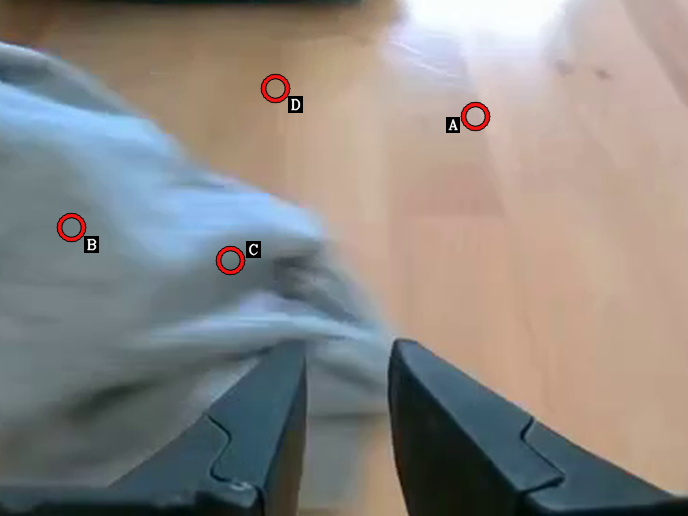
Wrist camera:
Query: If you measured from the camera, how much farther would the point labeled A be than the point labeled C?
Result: 11.4 cm
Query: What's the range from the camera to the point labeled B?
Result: 15.8 cm
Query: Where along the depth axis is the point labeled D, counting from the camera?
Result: 29.9 cm
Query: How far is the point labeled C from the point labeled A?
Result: 16.1 cm
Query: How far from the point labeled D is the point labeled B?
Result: 16.6 cm
